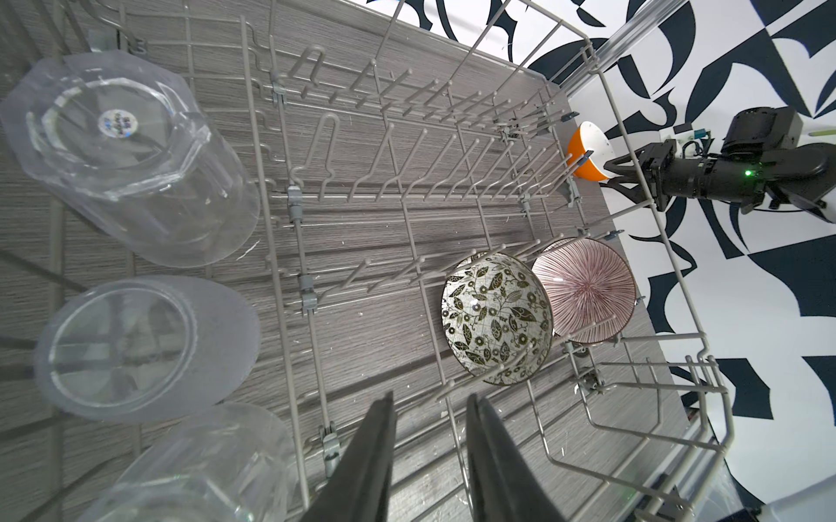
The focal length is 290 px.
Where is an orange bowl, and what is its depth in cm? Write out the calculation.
Location: (588, 138)
Edge pixels: (582, 122), (599, 181)
Size in the image = √((599 − 582)² + (181 − 122)²) = 61 px
True size ≈ 11.3 cm
Distance from the camera = focal length × true size / size in the image = 290 × 11.3 / 61 = 53.7 cm
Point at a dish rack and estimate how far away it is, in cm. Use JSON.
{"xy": [399, 138], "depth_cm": 38.3}
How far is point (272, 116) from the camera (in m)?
0.302
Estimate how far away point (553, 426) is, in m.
0.368
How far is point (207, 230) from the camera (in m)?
0.177
